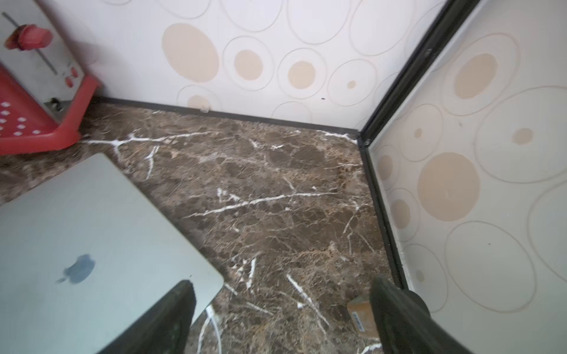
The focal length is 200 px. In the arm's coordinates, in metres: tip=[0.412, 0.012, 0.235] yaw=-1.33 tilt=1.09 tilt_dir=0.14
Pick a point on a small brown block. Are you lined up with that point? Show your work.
Small brown block: pixel (361, 312)
Where the gripper would land if lowered straight down: (254, 312)
Error right in the picture ≈ 0.135 m
Error up in the picture ≈ 0.000 m
Picture right, in the arm's axes = (cos(yaw), sin(yaw)) = (cos(-1.33), sin(-1.33)) = (0.238, -0.971)
Picture up, in the arm's axes = (-sin(yaw), cos(yaw)) = (0.971, 0.238)
Move = error right × picture right + error up × picture up = 0.135 × (0.238, -0.971) + 0.000 × (0.971, 0.238) = (0.032, -0.131) m
Goal = tip + move = (0.412, 0.012) + (0.032, -0.131) = (0.444, -0.119) m
Length of the move = √(0.032² + (-0.131)²) = 0.135 m
Lined up (within 0.02 m)? 0.135 ≥ 0.02, so no
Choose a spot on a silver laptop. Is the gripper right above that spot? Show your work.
Silver laptop: pixel (76, 244)
Where the gripper would land if lowered straight down: (254, 312)
Error right in the picture ≈ -0.246 m
Error up in the picture ≈ 0.067 m
Picture right, in the arm's axes = (cos(yaw), sin(yaw)) = (cos(-1.33), sin(-1.33)) = (0.238, -0.971)
Picture up, in the arm's axes = (-sin(yaw), cos(yaw)) = (0.971, 0.238)
Move = error right × picture right + error up × picture up = -0.246 × (0.238, -0.971) + 0.067 × (0.971, 0.238) = (0.007, 0.255) m
Goal = tip + move = (0.412, 0.012) + (0.007, 0.255) = (0.419, 0.267) m
Length of the move = √(0.007² + 0.255²) = 0.255 m
Lined up (within 0.02 m)? 0.255 ≥ 0.02, so no
